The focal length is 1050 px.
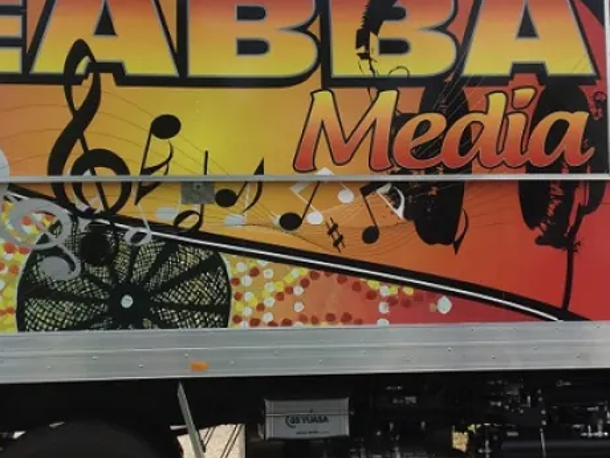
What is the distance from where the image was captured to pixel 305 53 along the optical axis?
194 inches

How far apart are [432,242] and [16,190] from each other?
1.92 meters

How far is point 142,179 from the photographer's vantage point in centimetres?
481

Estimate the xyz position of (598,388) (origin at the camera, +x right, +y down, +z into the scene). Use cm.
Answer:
(151, 82, 535)

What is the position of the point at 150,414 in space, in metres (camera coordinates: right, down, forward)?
(-0.75, 0.90, 5.16)

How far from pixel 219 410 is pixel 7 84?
1849 mm

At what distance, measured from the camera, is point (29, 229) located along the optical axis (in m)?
4.80

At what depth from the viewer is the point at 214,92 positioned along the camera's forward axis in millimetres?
4860

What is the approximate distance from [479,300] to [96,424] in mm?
1889

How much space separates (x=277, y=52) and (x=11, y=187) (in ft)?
4.46

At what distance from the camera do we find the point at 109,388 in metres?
5.06

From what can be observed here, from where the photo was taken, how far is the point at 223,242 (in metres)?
4.85

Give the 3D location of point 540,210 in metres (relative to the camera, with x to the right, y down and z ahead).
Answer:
(1.13, -0.09, 5.00)

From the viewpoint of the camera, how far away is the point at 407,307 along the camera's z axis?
16.2 feet

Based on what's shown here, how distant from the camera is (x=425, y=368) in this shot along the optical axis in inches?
194

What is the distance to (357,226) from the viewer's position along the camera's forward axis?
4916 millimetres

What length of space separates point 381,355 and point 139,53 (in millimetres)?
1783

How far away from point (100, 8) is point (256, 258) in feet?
4.43
